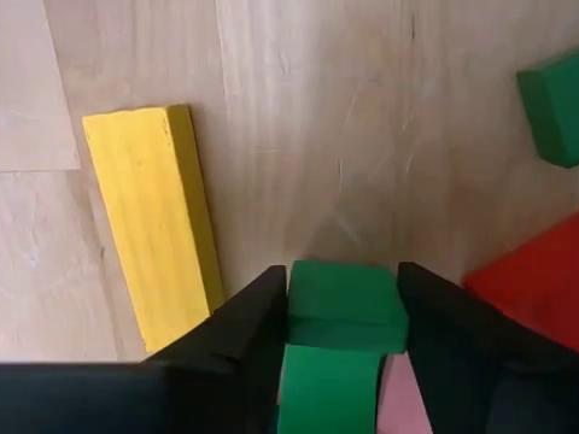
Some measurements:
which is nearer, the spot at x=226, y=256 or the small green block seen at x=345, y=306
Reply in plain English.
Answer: Closer: the small green block seen at x=345, y=306
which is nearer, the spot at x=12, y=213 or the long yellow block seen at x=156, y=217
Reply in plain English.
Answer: Closer: the long yellow block seen at x=156, y=217
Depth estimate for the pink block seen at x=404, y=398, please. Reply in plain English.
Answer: Depth: 0.113 m.
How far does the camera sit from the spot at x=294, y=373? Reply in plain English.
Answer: 0.108 m from the camera.
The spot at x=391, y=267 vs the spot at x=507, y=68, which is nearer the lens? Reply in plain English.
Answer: The spot at x=507, y=68 is nearer the lens.
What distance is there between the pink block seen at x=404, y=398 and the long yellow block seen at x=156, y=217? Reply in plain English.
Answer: Looks like 0.088 m.
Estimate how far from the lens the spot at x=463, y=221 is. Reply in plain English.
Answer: It's roughly 0.109 m from the lens.
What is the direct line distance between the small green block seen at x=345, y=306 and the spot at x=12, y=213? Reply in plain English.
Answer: Somewhere around 0.111 m.
